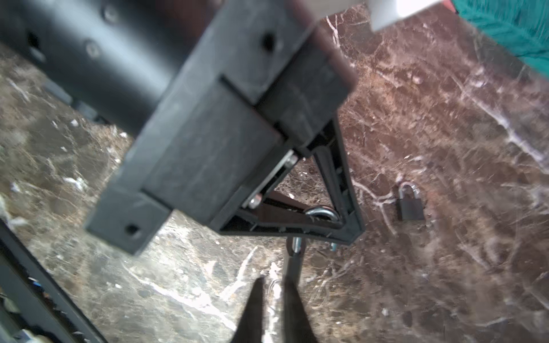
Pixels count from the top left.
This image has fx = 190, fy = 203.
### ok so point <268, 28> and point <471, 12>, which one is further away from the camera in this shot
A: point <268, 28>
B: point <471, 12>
B

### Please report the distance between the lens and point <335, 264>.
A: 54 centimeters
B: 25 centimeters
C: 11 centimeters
B

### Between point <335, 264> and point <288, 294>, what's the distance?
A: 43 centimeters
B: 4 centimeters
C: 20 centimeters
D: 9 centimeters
C

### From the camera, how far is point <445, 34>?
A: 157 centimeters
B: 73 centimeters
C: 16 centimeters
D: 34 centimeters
D

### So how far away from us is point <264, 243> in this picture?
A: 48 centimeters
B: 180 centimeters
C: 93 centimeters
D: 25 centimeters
D

